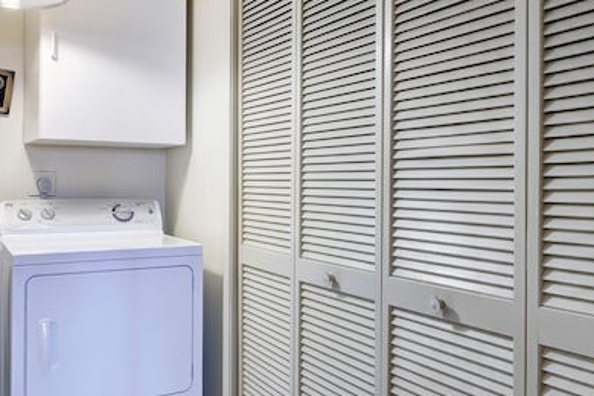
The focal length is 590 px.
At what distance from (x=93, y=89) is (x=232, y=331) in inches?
46.4

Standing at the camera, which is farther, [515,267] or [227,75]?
[227,75]

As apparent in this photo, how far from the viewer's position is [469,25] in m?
1.39

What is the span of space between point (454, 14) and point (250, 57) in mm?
1080

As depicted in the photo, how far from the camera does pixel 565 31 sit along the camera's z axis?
1.17 metres

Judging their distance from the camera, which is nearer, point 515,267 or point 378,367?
point 515,267

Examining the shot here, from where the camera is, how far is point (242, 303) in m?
2.43

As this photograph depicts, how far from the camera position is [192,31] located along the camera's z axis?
2.83 meters

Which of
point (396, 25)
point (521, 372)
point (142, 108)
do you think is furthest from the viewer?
point (142, 108)

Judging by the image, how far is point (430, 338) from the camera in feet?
4.95

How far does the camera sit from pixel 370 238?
1711 mm

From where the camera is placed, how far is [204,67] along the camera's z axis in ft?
8.76

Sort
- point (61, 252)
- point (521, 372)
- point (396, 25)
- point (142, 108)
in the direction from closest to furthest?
point (521, 372), point (396, 25), point (61, 252), point (142, 108)

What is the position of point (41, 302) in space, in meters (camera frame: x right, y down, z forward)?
(-0.94, 0.38, 2.18)

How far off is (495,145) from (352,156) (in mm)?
541

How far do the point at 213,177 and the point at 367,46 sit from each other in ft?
3.54

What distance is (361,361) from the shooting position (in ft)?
5.74

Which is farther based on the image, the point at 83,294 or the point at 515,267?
the point at 83,294

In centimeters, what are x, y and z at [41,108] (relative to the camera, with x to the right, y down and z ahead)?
(-104, -36, 244)

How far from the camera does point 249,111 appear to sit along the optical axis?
236cm

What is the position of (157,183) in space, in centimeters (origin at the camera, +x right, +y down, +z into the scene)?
(-72, -7, 310)

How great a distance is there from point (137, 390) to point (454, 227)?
154cm

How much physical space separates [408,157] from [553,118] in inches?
17.4
